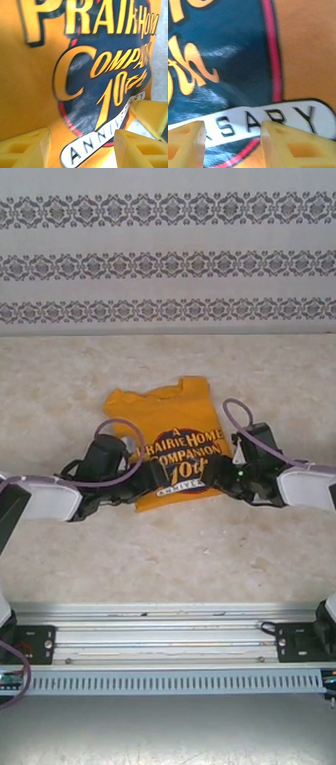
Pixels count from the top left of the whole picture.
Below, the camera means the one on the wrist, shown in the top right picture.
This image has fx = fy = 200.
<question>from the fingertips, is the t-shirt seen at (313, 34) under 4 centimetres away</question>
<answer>Nope</answer>
